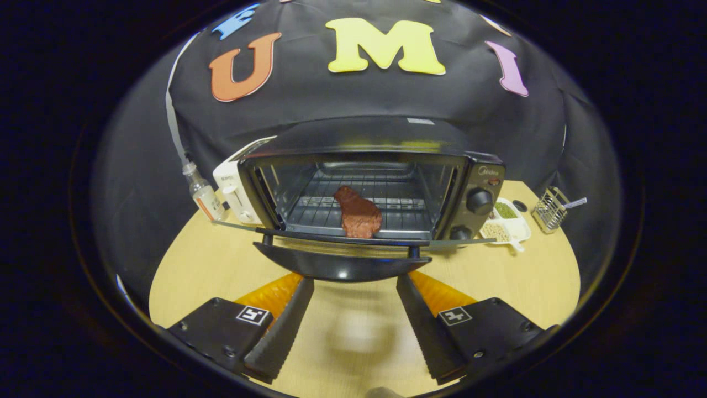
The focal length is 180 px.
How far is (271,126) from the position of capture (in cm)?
46.9

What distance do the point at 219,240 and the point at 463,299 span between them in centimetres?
46.2

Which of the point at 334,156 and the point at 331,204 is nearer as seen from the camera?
the point at 334,156

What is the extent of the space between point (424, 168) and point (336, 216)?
0.20 meters

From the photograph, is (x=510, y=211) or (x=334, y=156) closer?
(x=334, y=156)

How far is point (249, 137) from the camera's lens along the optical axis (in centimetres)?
48.2

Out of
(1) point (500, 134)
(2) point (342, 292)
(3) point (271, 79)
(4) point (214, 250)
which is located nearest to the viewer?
(2) point (342, 292)

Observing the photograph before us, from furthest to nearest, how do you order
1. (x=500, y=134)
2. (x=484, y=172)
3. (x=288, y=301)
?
(x=500, y=134), (x=484, y=172), (x=288, y=301)

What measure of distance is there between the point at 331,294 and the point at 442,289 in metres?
0.18

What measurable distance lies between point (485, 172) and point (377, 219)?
6.51 inches

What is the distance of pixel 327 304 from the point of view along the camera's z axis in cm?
20.9

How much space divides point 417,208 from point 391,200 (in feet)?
0.17

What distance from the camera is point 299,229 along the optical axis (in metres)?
0.28

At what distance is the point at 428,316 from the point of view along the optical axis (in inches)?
2.76

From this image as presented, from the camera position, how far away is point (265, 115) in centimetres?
44.3

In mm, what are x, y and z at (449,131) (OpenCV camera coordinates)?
(148, -129, 239)

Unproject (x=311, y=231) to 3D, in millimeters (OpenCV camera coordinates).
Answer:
(-76, 56, 277)

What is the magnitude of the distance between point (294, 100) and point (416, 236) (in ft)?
1.72

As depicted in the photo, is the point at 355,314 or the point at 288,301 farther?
the point at 355,314

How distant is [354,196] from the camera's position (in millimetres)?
295

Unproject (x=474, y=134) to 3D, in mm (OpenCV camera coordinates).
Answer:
(390, -257, 460)

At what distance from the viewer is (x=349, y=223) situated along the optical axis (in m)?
0.25

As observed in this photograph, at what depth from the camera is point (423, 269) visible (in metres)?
0.25
